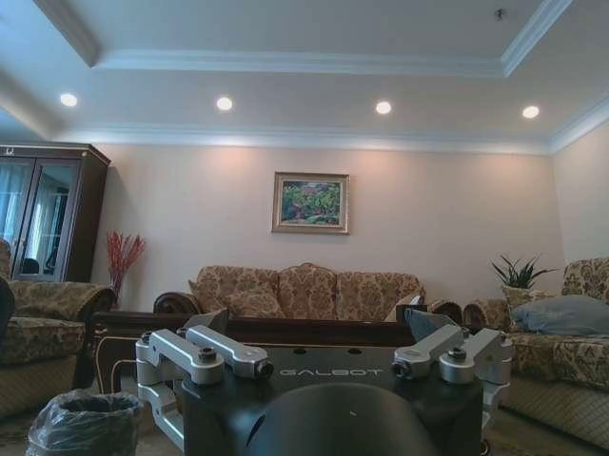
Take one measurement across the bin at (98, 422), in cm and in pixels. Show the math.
Real size ≈ 27.1 cm
Edges: (32, 422), (138, 422)
Size in the image = 138 − 32 = 106 px
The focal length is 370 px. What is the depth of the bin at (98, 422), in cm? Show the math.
Depth = focal length × real size ÷ size in the image = 370 × 27.1 ÷ 106 = 94.6 cm
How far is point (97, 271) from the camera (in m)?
3.716
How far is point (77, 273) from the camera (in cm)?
348.3
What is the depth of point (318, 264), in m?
3.711
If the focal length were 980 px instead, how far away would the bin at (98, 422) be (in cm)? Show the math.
Depth = focal length × real size ÷ size in the image = 980 × 27.1 ÷ 106 = 250.5 cm
